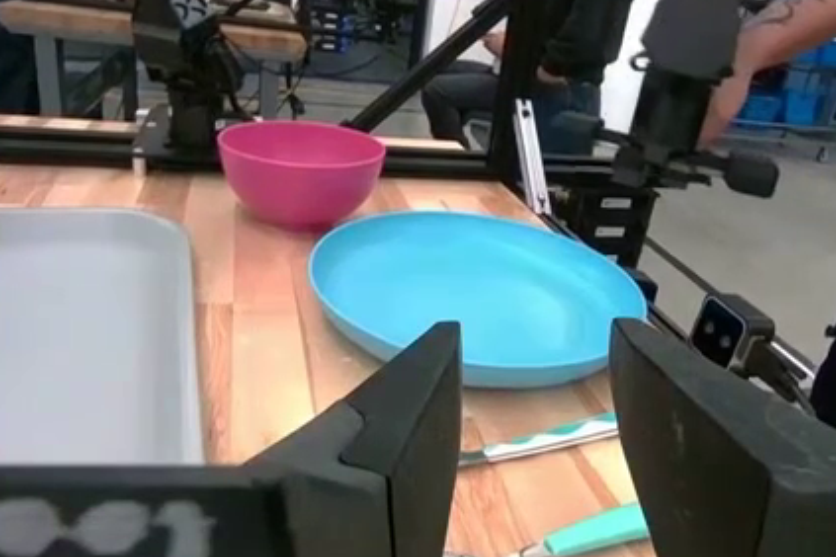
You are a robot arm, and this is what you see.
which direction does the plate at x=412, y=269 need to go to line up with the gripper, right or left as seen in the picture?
right
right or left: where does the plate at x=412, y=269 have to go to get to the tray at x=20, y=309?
left
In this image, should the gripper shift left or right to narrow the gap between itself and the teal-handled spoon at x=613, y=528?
right
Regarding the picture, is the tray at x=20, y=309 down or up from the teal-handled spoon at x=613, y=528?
up
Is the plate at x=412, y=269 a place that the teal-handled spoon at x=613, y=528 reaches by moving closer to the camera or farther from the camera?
farther
